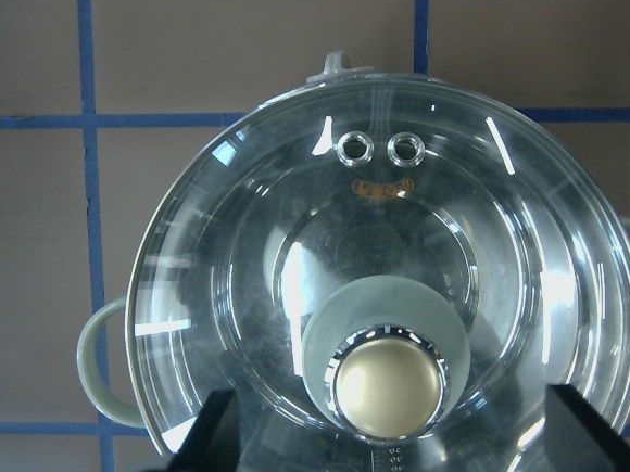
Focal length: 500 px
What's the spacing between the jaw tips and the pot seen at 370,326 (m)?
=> 0.033 m
